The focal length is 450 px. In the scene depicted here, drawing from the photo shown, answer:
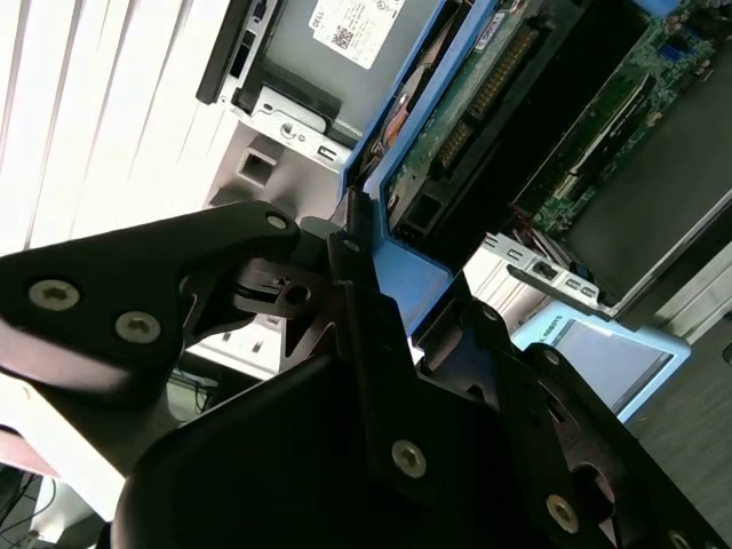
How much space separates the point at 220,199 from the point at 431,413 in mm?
412

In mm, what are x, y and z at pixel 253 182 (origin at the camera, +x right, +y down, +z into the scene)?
(-103, -83, 419)

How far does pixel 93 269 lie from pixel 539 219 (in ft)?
1.52

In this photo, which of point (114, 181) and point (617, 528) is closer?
point (617, 528)

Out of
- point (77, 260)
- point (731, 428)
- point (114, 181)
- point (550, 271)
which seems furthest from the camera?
point (731, 428)

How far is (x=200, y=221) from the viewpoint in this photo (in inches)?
3.77

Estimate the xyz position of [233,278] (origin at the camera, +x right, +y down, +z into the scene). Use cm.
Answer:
(-3.0, 0.2, 10.3)

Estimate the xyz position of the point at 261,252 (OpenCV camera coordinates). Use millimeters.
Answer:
(-23, -4, 101)

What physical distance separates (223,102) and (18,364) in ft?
0.78

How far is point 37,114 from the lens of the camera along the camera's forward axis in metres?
0.43

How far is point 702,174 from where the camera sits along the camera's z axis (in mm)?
337

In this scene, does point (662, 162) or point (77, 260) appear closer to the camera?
point (77, 260)

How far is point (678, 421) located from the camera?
1878 millimetres

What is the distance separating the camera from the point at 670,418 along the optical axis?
186.8cm

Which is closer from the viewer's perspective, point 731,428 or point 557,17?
point 557,17

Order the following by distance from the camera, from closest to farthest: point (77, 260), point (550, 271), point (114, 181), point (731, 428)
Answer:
point (77, 260)
point (550, 271)
point (114, 181)
point (731, 428)

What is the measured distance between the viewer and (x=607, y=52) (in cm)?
11.2

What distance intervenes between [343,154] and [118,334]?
0.767 feet

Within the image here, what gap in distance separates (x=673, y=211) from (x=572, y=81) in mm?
294

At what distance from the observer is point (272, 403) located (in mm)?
71

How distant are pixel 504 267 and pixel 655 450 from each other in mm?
1993

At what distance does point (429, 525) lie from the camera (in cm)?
6.3

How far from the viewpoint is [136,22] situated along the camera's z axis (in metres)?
0.39
